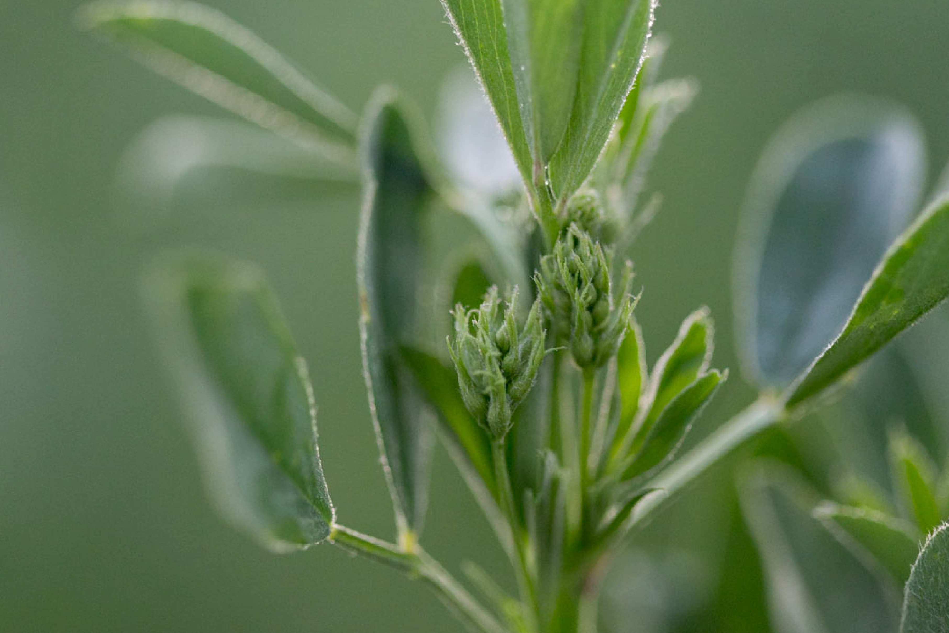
Where along the depth axis is the narrow green leaflet at (395, 301), counting from the camera?
Answer:
Along the camera's viewing axis, the narrow green leaflet at (395, 301) is 3.7 in out.
The narrow green leaflet at (395, 301) and the flower bud cluster at (495, 359): distance?
Answer:
From the narrow green leaflet at (395, 301) to the flower bud cluster at (495, 359) it is 0.8 in.
What's the depth of the flower bud cluster at (495, 359) in this frame?
Answer:
The z-distance from the camera to the flower bud cluster at (495, 359) is 2.9 in.
Range to the green stem at (584, 436)?
Answer:
From the viewpoint of this photo, the green stem at (584, 436) is 3.2 in away.
What distance is the backlit leaf at (243, 398) from the camera at?
Answer:
In camera coordinates, the backlit leaf at (243, 398) has a depth of 3.7 in.
Give the depth of the surface at (195, 60) relative to the camera.
Answer:
Along the camera's viewing axis, the surface at (195, 60) is 3.9 in out.
